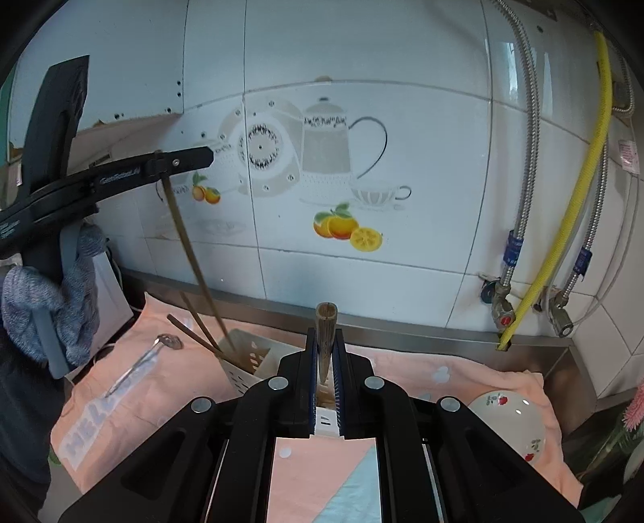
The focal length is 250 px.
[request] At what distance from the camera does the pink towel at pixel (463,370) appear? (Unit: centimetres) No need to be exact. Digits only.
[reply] 37
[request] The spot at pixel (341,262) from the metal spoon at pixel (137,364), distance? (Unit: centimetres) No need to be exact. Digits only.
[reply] 49
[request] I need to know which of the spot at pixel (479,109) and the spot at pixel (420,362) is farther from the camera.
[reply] spot at pixel (420,362)
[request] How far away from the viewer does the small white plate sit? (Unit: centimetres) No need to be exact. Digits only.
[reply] 29
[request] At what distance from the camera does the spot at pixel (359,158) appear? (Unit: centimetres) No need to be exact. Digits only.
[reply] 29
